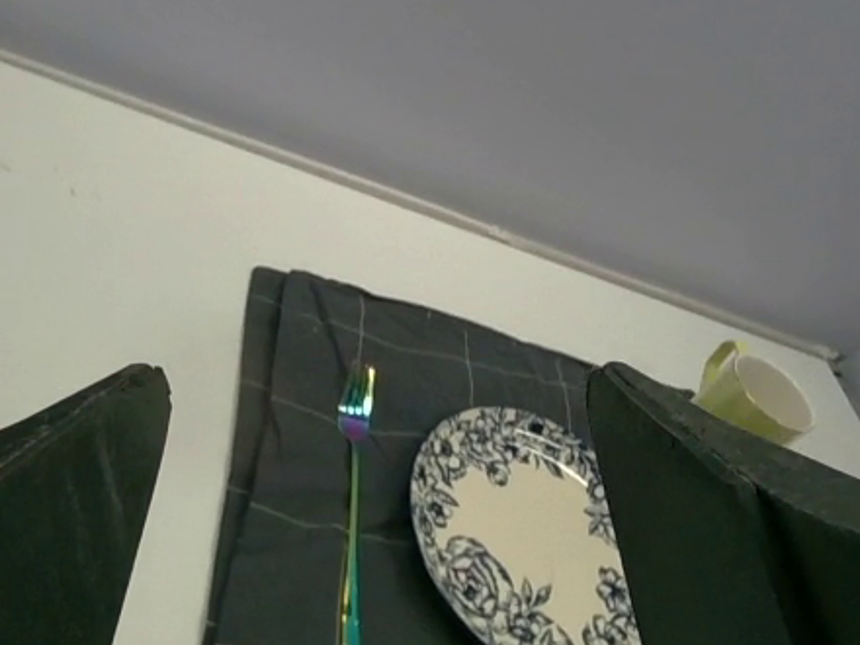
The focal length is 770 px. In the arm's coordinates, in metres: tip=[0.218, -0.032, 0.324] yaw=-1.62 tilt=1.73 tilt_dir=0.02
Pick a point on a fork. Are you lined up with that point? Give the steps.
Fork: pixel (352, 532)
Spot straight below the gripper: below the picture
Gap right in the picture ≈ 0.117 m
Gap up in the picture ≈ 0.167 m
Picture right, in the arm's axes = (cos(yaw), sin(yaw)) = (cos(-1.62), sin(-1.62)) = (-0.049, -0.999)
Picture up, in the arm's axes = (-sin(yaw), cos(yaw)) = (0.999, -0.049)
Move = gap right × picture right + gap up × picture up = 0.117 × (-0.049, -0.999) + 0.167 × (0.999, -0.049) = (0.161, -0.125) m
Target = tip + move = (0.218, -0.032) + (0.161, -0.125) = (0.379, -0.157) m
Distance to move = √(0.161² + (-0.125)²) = 0.204 m
Lined up (within 0.02 m)? 0.204 ≥ 0.02, so no
